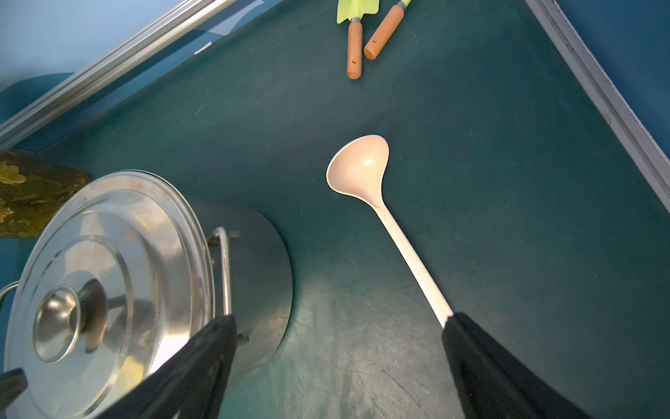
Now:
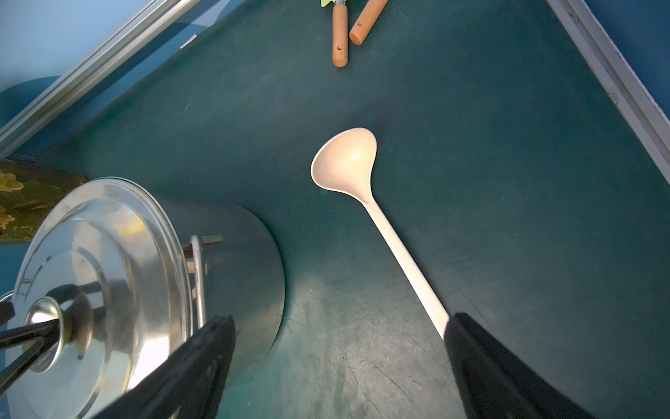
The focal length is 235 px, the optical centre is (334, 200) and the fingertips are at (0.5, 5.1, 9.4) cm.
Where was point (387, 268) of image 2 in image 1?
[396, 272]
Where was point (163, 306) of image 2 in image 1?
[185, 297]
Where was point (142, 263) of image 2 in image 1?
[166, 253]
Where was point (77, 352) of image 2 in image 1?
[87, 344]
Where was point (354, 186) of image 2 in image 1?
[365, 191]
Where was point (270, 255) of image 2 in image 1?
[280, 256]
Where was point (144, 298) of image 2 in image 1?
[165, 288]
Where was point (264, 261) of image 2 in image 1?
[273, 262]
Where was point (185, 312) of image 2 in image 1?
[208, 303]
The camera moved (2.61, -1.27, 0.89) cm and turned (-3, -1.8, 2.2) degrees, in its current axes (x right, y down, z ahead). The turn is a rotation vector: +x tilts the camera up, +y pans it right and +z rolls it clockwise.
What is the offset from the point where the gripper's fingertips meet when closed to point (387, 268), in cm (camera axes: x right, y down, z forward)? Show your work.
In image 1: (396, 272)
Lens distortion: small
Without the rotation = (396, 272) rotated by (3, 1.8, -2.2) degrees = (405, 257)
Parallax in x = 405 - 387 = 18 px
Pixels from centre = 405 - 334 = 71 px
Depth = (focal length × move right - pixels from centre × move ahead) / parallax = (235 × 2.61 - 71 × 0.89) / 18 = (613.35 - 63.19) / 18 = 550.16 / 18 = 30.6 cm
Right of the camera ≈ 6.9 cm
Down from the camera ≈ 8.3 cm
Offset = (right, down, depth) - fingertips = (6.9, 8.3, 30.6) - (0.5, 5.1, 9.4) = (6.4, 3.2, 21.2) cm
Between the fingers? no
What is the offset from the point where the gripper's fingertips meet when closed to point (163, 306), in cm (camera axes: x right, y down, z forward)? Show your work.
In image 1: (185, 297)
Lens distortion: small
Without the rotation = (185, 297) rotated by (3, 1.8, -2.2) degrees = (201, 286)
Parallax in x = 201 - 163 = 38 px
Pixels from centre = 201 - 334 = -133 px
Depth = (focal length × move right - pixels from centre × move ahead) / parallax = (235 × 2.61 - (-133) × 0.89) / 38 = (613.35 - (-118.37)) / 38 = 731.72 / 38 = 19.3 cm
Right of the camera ≈ -14.1 cm
Down from the camera ≈ 8.1 cm
Offset = (right, down, depth) - fingertips = (-14.1, 8.1, 19.3) - (0.5, 5.1, 9.4) = (-14.6, 3.0, 9.9) cm
Between the fingers? no
